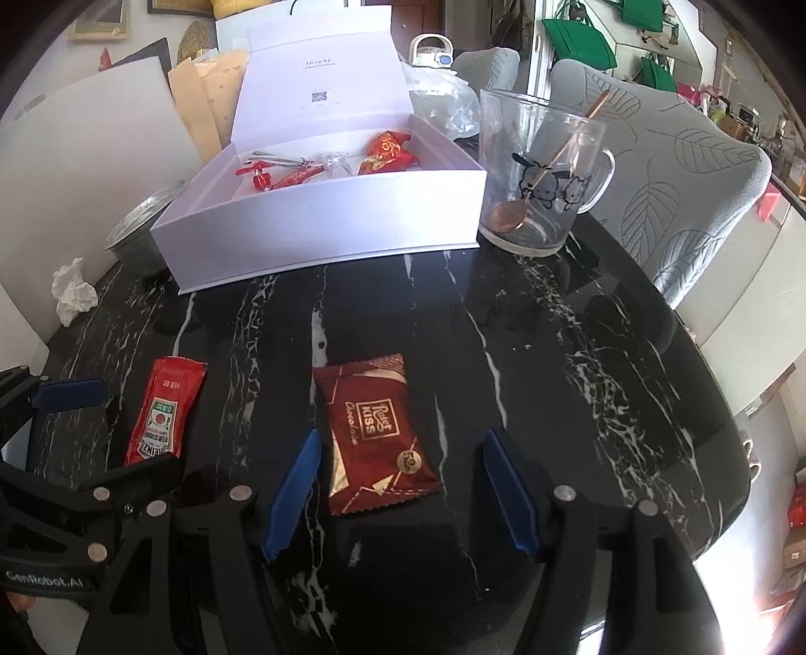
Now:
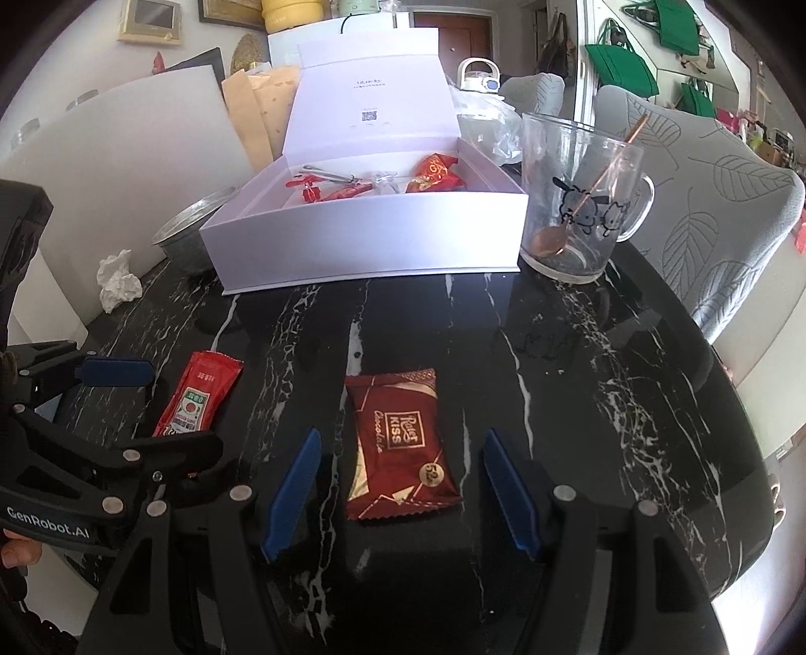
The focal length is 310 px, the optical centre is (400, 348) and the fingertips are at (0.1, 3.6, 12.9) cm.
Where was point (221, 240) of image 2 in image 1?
[173, 238]
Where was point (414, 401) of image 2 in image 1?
[384, 388]
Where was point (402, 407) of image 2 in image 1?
[373, 396]
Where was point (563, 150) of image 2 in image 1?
[522, 125]
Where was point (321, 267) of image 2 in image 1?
[277, 256]
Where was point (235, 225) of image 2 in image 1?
[186, 222]
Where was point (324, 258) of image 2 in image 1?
[279, 247]
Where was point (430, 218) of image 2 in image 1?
[387, 200]
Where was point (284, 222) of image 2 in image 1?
[236, 214]
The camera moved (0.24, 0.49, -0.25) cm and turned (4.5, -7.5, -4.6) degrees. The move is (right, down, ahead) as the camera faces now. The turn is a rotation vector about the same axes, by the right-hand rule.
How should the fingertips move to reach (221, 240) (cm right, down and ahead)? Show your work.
Match in image 1: (173, 238)
Lens distortion: too large to triangulate
Estimated depth ≈ 17.7 cm
Right of the camera ≈ -12.2 cm
Down from the camera ≈ -7.4 cm
From the fingertips = (right, down, depth) − fingertips = (-12.2, -7.4, 17.7) − (0.1, 3.6, 12.9) = (-12.3, -11.0, 4.8) cm
Would closing now pinch that exact spot? no
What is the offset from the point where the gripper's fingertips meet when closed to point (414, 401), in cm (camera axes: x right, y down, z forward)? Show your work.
Match in image 1: (384, 388)
Lens distortion: small
Without the rotation = (384, 388) rotated by (-4.5, 7.5, 4.6) degrees = (420, 413)
Disparity in y = 413 − 401 = 12 px
Pixels from centre = 413 − 348 = 65 px
Depth = (focal length × move down − pixels from centre × move ahead) / disparity = (310 × 0.49 − 65 × (-0.25)) / 12 = (151.9 − (-16.25)) / 12 = 168.15 / 12 = 14.0 cm
Right of the camera = (x − centre x) × depth / focal length = (414 − 400) × 14.0 / 310 = 0.6 cm
Down from the camera = (y − centre y) × depth / focal length = (401 − 348) × 14.0 / 310 = 2.4 cm
From the fingertips = (right, down, depth) − fingertips = (0.6, 2.4, 14.0) − (0.1, 3.6, 12.9) = (0.5, -1.2, 1.1) cm
Would closing now pinch that exact spot? maybe
